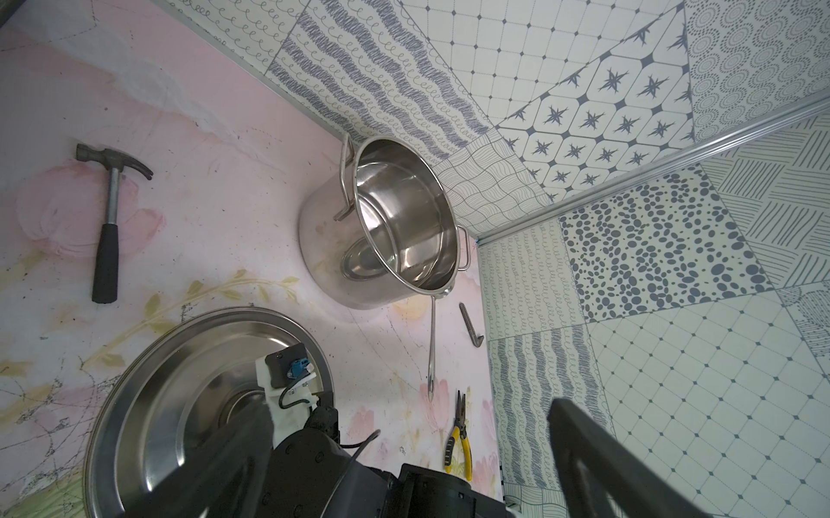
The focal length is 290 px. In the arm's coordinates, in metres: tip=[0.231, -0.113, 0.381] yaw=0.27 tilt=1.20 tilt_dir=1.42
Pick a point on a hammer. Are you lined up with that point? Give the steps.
Hammer: pixel (110, 159)
Spot straight below the gripper: (168, 434)
Offset right in the picture ≈ -0.150 m
Offset up in the picture ≈ 0.256 m
Picture right, in the arm's axes = (cos(yaw), sin(yaw)) = (cos(0.27), sin(0.27)) = (0.964, 0.267)
Picture up, in the arm's axes = (-sin(yaw), cos(yaw)) = (-0.267, 0.964)
Move = offset right * picture right + offset up * picture up = -0.150 * (0.964, 0.267) + 0.256 * (-0.267, 0.964) = (-0.213, 0.207) m
Target = tip + move = (0.231, -0.113) + (-0.213, 0.207) = (0.018, 0.094) m
Distance to move = sqrt((-0.213)^2 + 0.207^2) = 0.297 m
Lined up (within 0.02 m)? 0.297 >= 0.02, so no
